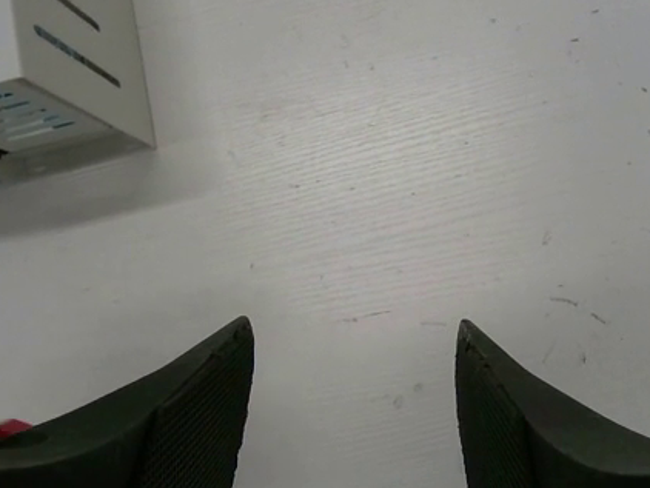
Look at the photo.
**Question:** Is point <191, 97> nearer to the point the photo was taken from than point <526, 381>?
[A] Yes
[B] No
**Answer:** [B] No

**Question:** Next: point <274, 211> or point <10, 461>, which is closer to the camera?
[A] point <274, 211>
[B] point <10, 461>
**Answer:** [B] point <10, 461>

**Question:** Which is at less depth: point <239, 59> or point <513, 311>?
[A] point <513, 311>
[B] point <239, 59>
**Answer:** [A] point <513, 311>

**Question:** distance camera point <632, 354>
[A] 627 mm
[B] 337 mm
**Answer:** [B] 337 mm

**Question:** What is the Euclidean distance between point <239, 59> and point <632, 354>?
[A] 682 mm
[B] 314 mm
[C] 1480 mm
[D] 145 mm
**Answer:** [B] 314 mm

